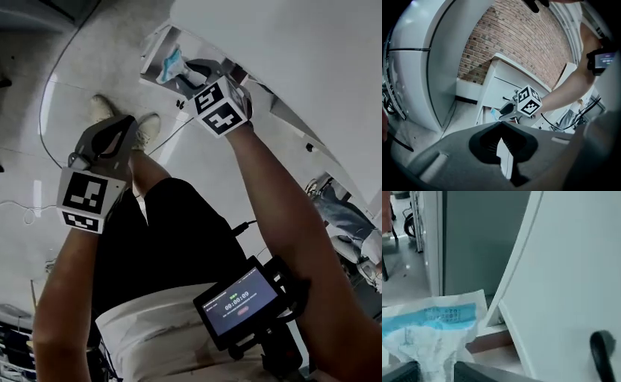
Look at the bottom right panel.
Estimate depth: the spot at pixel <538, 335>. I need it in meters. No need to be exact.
About 0.12 meters
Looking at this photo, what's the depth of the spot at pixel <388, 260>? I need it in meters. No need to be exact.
About 0.78 meters
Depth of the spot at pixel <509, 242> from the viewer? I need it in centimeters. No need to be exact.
About 56 centimeters
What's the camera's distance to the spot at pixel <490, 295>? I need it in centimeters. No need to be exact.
About 78 centimeters
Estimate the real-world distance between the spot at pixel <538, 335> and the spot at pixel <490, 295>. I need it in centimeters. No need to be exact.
About 66 centimeters
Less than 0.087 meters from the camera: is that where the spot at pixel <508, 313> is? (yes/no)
No
